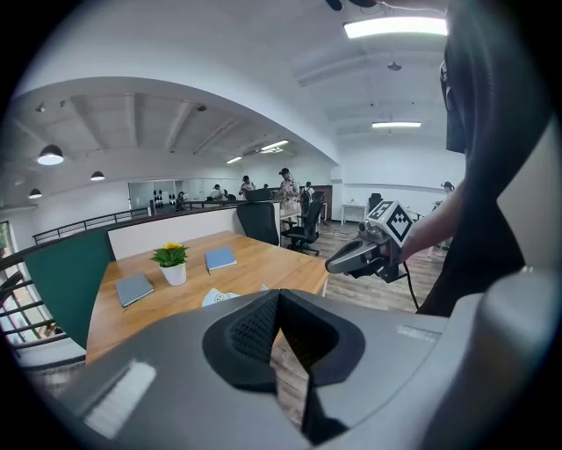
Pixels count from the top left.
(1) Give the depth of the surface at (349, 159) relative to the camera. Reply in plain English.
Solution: The range from the camera to the surface at (349, 159) is 384 centimetres.
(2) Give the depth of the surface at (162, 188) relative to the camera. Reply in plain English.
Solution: The range from the camera to the surface at (162, 188) is 427 centimetres.
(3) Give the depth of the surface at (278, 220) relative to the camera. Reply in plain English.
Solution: The range from the camera to the surface at (278, 220) is 181 centimetres.
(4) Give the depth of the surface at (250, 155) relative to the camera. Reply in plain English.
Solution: The range from the camera to the surface at (250, 155) is 524 centimetres.
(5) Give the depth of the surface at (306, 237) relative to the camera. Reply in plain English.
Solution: The range from the camera to the surface at (306, 237) is 201 centimetres.
